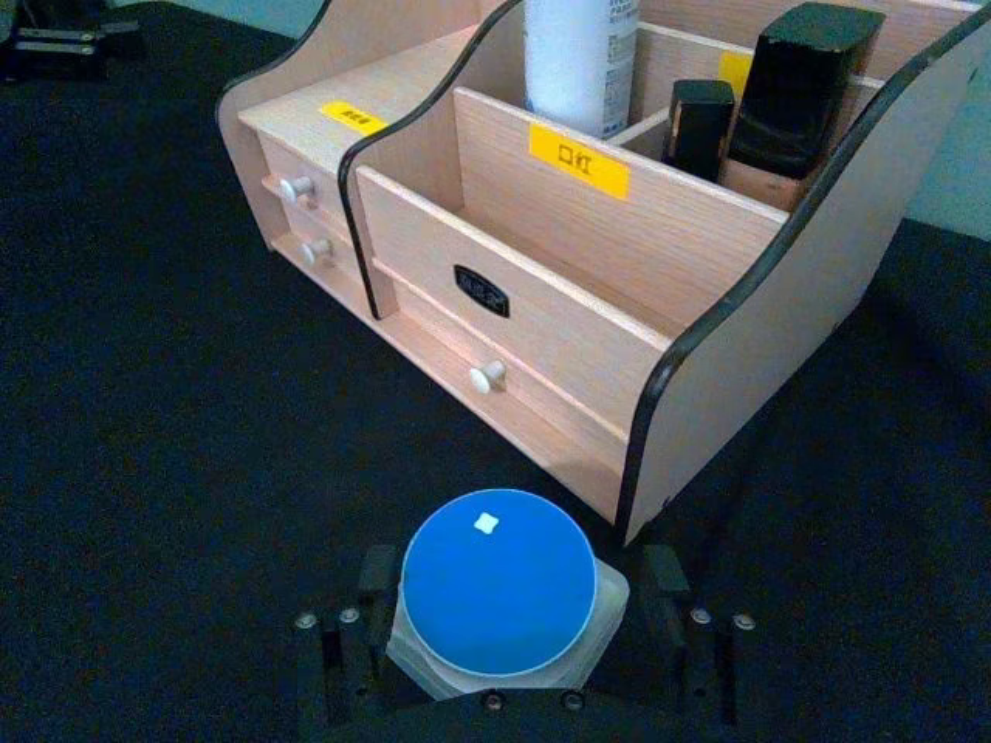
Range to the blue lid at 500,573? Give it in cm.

16.4 cm.

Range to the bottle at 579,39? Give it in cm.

22.4 cm.

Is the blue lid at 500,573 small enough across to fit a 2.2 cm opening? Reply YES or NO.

NO.

